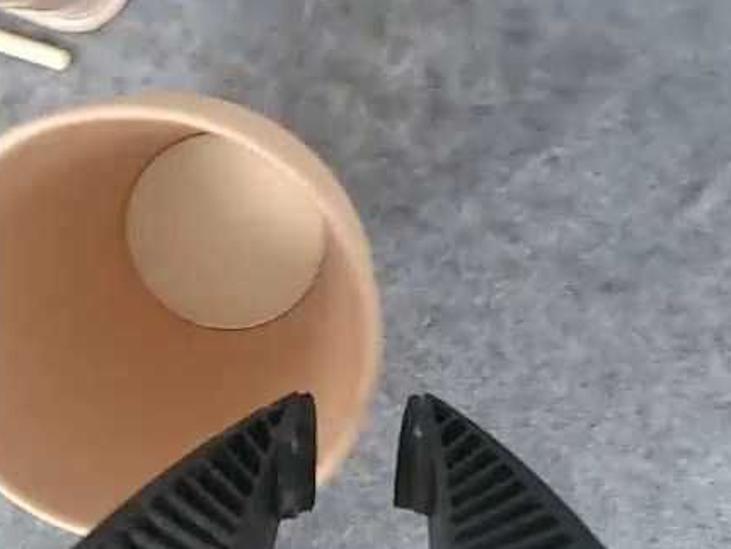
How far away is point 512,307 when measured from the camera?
9.52 inches

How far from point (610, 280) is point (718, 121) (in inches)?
2.20

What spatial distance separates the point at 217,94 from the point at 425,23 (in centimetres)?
6.3

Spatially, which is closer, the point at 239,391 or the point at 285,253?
the point at 239,391

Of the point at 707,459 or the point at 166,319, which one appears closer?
the point at 166,319

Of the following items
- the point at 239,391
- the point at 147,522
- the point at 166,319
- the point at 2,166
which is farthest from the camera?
the point at 166,319

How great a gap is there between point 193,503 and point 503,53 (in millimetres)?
165

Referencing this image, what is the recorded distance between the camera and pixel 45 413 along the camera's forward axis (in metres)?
0.15

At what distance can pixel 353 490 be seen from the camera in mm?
257

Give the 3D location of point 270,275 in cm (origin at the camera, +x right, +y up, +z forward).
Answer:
(-2.7, 0.0, 21.7)

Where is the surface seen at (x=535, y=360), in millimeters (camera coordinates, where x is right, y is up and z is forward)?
(55, -28, 247)

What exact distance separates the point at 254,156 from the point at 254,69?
29 mm

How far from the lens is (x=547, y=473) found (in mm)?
257

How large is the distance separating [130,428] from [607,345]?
0.15m

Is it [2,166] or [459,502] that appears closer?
[459,502]

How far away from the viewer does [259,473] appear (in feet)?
0.36

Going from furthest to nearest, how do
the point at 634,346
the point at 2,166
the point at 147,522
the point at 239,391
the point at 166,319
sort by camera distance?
the point at 634,346 → the point at 166,319 → the point at 239,391 → the point at 2,166 → the point at 147,522

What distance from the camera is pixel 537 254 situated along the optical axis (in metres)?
0.24

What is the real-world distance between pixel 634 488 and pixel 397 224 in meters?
0.12

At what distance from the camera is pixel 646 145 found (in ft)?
0.76

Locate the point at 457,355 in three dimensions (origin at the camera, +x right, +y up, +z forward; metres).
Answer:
(0.030, -0.026, 0.246)

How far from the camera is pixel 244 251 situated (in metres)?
0.21

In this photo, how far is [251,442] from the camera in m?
0.12
